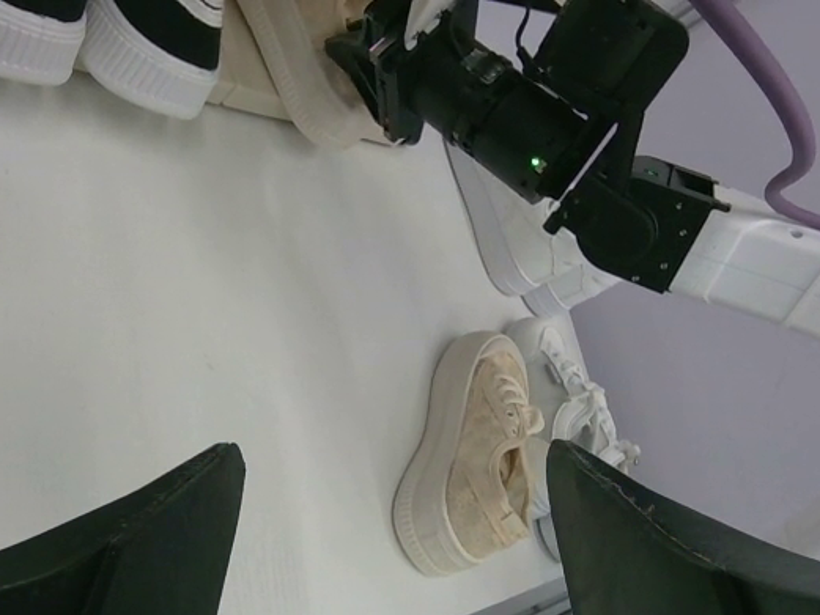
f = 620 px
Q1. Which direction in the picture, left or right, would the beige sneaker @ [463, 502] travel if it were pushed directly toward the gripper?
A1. left

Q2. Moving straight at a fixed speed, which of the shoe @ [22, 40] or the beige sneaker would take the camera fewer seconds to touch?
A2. the shoe

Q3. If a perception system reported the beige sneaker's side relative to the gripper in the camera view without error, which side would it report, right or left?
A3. right

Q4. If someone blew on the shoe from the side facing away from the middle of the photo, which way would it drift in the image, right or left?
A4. right

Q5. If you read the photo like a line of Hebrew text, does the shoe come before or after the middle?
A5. after

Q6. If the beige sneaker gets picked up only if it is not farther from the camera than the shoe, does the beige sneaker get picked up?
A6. no

